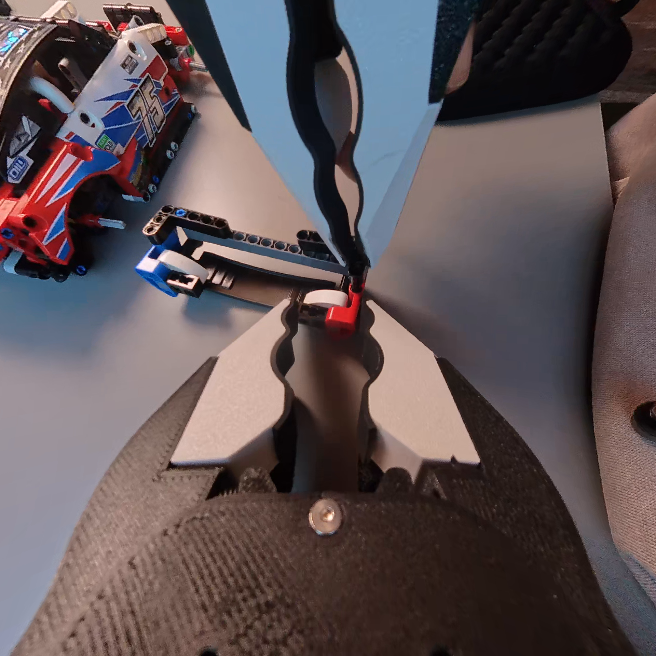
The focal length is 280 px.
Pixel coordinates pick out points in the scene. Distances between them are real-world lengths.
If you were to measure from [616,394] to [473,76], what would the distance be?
8.52 inches

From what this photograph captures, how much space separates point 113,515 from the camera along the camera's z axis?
0.054 metres

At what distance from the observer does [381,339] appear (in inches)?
4.06

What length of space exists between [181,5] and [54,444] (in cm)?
19.6

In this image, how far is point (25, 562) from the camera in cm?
12.8

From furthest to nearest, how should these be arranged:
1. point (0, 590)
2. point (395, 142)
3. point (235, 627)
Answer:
point (0, 590) → point (395, 142) → point (235, 627)

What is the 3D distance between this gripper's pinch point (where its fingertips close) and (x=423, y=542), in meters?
0.118

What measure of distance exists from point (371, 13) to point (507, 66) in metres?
0.197

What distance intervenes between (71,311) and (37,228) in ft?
0.170

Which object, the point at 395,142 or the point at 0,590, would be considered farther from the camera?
the point at 0,590

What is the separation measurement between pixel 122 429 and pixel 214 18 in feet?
0.573

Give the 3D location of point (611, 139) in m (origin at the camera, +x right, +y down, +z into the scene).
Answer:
(0.203, -0.135, 0.197)

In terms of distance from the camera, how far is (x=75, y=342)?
0.163 meters

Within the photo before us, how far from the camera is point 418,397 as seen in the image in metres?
0.079

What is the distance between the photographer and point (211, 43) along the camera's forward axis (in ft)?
0.271

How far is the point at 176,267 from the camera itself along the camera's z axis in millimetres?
145

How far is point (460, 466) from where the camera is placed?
6.2 cm

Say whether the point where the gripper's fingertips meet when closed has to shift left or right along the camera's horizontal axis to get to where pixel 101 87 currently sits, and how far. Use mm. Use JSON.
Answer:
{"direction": "left", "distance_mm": 136}

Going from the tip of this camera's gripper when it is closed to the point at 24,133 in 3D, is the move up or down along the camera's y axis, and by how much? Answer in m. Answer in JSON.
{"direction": "up", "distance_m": 0.083}

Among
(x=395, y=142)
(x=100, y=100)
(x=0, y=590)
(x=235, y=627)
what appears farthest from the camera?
(x=100, y=100)

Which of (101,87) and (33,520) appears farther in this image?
(101,87)

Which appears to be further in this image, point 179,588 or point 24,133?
point 24,133

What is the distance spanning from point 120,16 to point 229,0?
0.820 feet

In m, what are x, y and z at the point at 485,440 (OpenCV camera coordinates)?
(0.039, 0.028, 0.068)

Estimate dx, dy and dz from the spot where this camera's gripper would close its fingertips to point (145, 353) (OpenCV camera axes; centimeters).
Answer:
(-10.5, 2.9, 0.6)

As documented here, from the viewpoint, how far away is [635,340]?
122mm

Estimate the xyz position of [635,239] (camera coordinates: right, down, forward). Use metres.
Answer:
(0.154, -0.044, 0.138)
